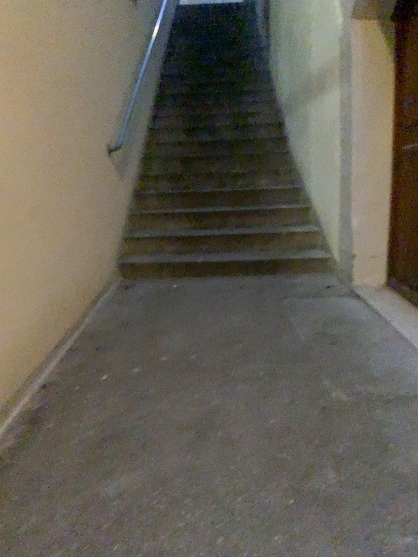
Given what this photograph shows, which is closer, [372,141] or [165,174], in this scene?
[372,141]

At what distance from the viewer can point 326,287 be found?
321 centimetres

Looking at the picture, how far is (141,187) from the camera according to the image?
15.4 ft

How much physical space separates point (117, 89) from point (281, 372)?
2808mm

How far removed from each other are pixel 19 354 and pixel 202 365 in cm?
78

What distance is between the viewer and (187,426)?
5.43ft

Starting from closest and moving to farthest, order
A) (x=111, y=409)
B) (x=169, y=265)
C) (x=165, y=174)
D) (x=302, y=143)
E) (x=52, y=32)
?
(x=111, y=409) → (x=52, y=32) → (x=169, y=265) → (x=302, y=143) → (x=165, y=174)

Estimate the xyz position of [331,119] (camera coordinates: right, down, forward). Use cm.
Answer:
(93, -116, 356)

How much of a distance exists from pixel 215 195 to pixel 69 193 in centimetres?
222

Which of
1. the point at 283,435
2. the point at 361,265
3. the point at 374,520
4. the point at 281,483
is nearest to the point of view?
the point at 374,520

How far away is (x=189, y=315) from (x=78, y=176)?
1.04 m

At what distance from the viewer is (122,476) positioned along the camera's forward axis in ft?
4.66

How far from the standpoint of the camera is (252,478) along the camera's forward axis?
1379 mm

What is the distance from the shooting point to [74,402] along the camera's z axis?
73.0 inches

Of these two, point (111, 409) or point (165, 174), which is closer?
point (111, 409)

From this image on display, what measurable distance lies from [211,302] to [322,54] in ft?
7.31

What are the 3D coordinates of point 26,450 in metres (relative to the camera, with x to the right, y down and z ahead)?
(-0.61, 0.60, 1.57)

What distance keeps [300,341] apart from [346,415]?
684 mm

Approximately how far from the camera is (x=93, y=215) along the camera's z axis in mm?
2998

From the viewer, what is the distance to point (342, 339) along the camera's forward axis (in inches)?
91.1

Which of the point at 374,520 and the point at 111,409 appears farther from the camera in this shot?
the point at 111,409

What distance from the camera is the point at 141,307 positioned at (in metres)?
3.02

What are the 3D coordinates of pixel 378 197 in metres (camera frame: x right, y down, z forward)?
(1.10, -0.48, 3.02)
